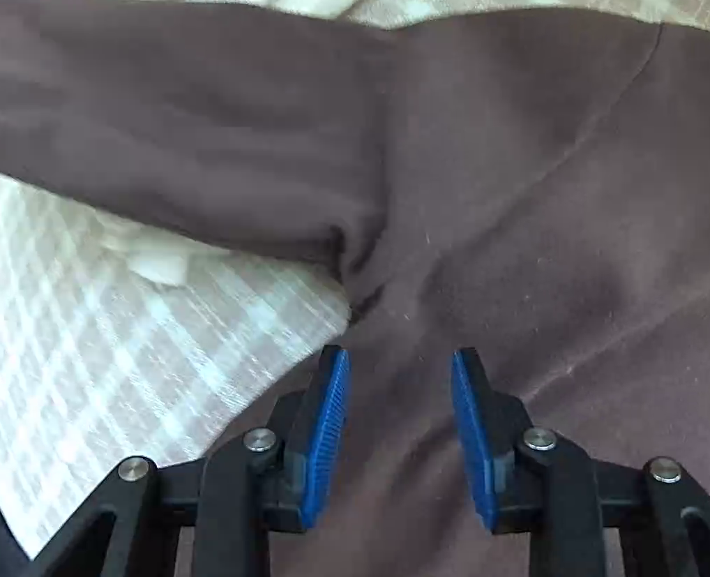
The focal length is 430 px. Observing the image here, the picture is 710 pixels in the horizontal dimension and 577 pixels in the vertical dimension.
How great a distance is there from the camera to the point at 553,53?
0.16 metres

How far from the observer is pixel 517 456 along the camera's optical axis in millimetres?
75

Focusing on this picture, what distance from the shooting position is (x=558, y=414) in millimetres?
145

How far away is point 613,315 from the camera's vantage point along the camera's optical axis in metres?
0.14

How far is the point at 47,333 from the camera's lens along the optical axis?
240 mm

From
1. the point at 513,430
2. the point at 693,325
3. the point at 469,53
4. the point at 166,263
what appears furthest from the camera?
the point at 166,263

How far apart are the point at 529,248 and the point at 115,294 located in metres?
0.22

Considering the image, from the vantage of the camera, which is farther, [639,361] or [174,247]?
[174,247]

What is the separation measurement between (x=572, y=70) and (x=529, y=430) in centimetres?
15.8

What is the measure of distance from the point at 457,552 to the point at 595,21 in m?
0.25

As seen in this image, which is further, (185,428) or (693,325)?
(185,428)

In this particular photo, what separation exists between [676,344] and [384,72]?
0.17 meters

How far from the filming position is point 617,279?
142 mm

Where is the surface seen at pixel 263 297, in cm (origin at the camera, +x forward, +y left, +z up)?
(19.2, 4.2, -0.5)

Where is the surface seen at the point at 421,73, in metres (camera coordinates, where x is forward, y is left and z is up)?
(0.171, -0.028, 0.094)

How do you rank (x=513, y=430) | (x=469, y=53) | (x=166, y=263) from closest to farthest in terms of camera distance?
(x=513, y=430), (x=469, y=53), (x=166, y=263)

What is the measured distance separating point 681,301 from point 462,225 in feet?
0.32

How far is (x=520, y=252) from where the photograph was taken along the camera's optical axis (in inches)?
6.06

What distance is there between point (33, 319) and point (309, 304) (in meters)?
0.23

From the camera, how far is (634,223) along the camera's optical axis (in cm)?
14.1

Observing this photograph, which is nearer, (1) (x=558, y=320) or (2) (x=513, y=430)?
(2) (x=513, y=430)

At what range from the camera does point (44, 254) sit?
0.821 ft

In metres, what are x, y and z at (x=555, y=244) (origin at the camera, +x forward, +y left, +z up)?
(0.149, -0.075, 0.016)
